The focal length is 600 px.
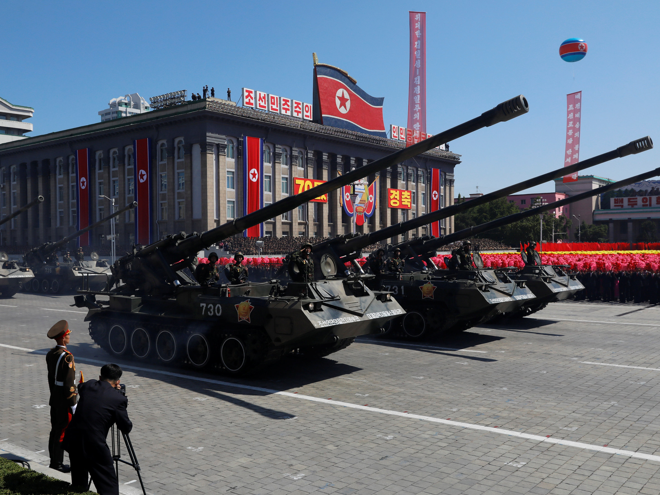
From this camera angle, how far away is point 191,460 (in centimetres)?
668

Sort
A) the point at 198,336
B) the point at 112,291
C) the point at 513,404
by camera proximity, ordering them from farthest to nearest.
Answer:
the point at 112,291, the point at 198,336, the point at 513,404

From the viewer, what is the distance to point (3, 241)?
69244mm

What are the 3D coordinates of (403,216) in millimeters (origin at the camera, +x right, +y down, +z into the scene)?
(8746, -3737, 72327)

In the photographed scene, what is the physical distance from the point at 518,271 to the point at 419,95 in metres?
35.2

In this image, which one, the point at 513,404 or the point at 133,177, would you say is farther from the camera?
the point at 133,177

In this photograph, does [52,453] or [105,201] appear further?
[105,201]

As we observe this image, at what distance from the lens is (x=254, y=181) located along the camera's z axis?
5231 centimetres

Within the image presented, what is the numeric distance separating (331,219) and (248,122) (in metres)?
15.4

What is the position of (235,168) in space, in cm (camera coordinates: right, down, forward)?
(-825, -688, 5223)

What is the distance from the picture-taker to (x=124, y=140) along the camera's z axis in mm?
54806

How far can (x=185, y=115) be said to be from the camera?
162 ft

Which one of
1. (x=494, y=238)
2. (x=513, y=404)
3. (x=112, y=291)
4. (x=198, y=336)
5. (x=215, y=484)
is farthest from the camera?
(x=494, y=238)

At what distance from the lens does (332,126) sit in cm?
5703

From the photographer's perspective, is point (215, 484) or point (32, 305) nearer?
point (215, 484)

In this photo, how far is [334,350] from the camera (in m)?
12.2

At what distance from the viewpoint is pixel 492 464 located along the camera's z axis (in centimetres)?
660

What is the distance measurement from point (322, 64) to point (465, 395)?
157 ft

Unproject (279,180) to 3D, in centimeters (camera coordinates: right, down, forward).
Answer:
(-468, -620, 5560)

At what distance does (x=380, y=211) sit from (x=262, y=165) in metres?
19.9

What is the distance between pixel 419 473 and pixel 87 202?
2244 inches

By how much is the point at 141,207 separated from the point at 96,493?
166ft

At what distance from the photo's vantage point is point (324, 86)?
181ft
